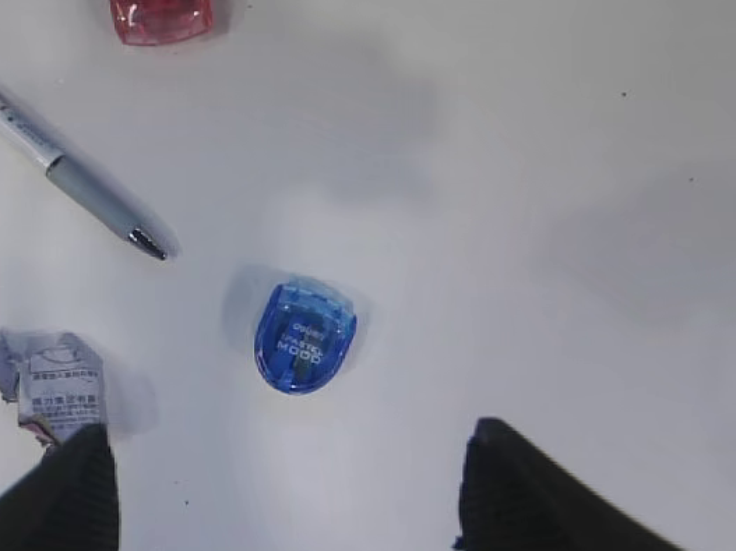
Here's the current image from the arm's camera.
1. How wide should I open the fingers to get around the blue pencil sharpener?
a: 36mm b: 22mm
a
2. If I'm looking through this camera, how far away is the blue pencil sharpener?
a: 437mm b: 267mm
b
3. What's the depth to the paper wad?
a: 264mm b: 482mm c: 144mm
a
